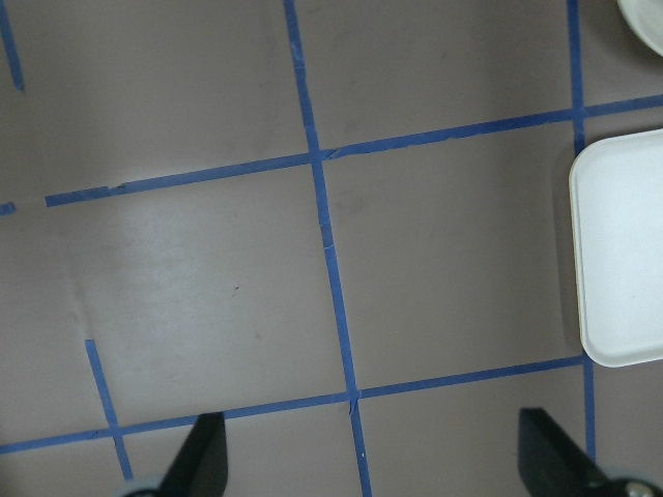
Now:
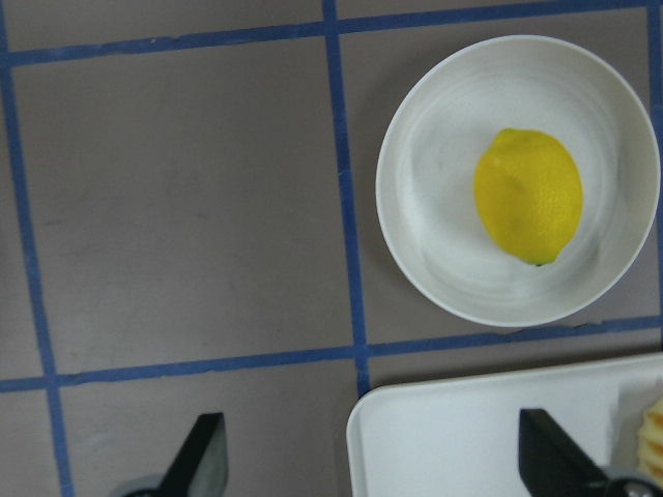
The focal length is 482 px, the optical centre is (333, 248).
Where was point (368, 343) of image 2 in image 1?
[585, 105]
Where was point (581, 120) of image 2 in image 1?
out of view
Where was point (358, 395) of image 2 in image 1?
[575, 151]
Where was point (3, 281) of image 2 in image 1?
[272, 67]
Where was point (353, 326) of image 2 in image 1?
[573, 91]
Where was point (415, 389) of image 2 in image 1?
[625, 144]
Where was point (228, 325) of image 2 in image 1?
[465, 96]
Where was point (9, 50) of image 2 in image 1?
out of view
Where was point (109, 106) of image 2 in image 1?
out of view
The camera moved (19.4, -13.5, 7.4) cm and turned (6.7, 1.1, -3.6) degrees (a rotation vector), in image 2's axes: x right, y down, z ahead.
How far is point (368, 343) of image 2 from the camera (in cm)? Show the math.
Same point in image 1: (585, 105)
Lens distortion: small
Without the rotation = (585, 105) rotated by (-6.7, -1.1, 3.6) degrees = (574, 181)
Parallax in x = 574 - 368 = 206 px
Pixels from centre = 574 - 333 = 241 px
Depth = (focal length * move right - pixels from centre * move ahead) / parallax = (482 * 19.4 - 241 * 7.4) / 206 = (9350.8 - 1783.4) / 206 = 7567.4 / 206 = 36.7 cm
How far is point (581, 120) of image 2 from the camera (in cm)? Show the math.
Same point in image 1: out of view, so can't triangulate
Depth: about 34.9 cm
